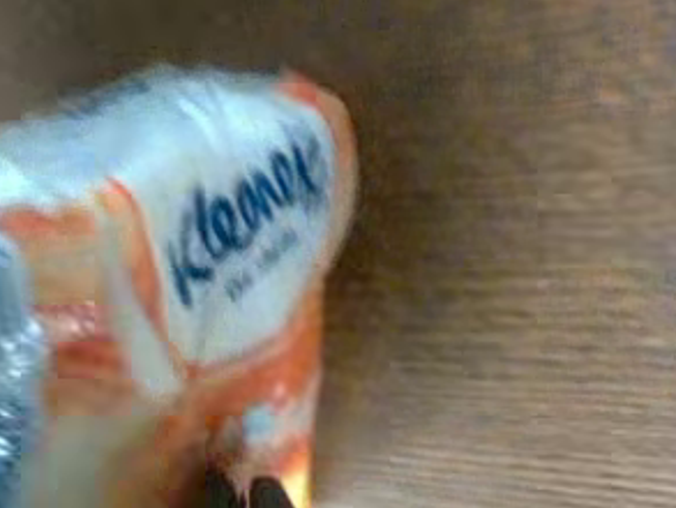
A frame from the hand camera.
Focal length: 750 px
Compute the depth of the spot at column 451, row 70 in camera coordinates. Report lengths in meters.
0.090 metres

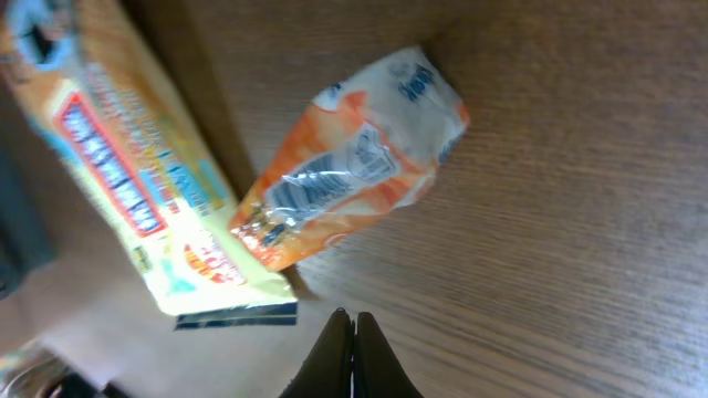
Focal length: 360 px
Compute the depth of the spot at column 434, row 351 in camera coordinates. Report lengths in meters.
0.168 metres

